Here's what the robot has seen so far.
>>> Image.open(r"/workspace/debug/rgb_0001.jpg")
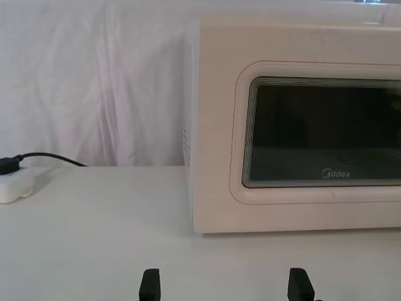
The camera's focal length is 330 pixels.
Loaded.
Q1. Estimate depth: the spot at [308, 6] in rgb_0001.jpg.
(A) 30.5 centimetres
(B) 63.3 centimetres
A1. (B)

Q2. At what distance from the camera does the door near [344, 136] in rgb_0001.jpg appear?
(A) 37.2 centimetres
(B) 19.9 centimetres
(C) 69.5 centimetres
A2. (A)

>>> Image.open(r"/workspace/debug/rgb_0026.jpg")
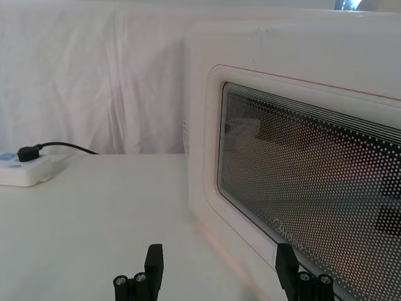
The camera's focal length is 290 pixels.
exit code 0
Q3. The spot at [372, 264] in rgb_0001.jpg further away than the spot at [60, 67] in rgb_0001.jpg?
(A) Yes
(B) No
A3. (B)

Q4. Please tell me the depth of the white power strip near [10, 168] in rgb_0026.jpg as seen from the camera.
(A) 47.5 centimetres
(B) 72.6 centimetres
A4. (A)

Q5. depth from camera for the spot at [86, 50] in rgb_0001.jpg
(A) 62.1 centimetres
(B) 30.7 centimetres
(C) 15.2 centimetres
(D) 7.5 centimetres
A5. (A)

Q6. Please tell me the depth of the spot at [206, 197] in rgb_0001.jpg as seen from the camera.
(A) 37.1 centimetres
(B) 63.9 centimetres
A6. (A)

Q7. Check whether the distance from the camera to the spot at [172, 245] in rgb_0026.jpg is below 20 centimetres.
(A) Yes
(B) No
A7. (B)

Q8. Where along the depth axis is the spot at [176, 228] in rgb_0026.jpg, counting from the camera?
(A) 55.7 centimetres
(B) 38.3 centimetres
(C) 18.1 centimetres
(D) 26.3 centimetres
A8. (B)

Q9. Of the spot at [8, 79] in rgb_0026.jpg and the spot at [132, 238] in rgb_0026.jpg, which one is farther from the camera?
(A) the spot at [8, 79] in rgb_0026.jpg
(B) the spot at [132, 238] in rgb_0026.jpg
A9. (A)

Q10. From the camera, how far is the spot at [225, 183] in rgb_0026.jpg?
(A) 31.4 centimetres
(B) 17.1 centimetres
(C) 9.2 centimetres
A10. (A)

